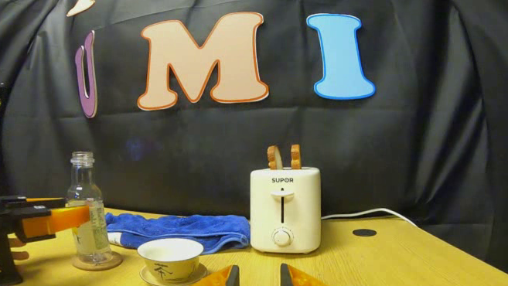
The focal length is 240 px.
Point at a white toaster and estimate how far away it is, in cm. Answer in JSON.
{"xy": [284, 217], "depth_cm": 40.5}
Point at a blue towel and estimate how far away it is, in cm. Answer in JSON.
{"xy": [219, 233], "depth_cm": 45.2}
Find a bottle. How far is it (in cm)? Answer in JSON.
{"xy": [95, 253], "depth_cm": 30.1}
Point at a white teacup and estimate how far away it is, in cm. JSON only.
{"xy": [171, 253], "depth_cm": 28.5}
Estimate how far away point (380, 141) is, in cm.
58.2
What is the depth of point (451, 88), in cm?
49.6
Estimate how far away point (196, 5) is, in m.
0.629
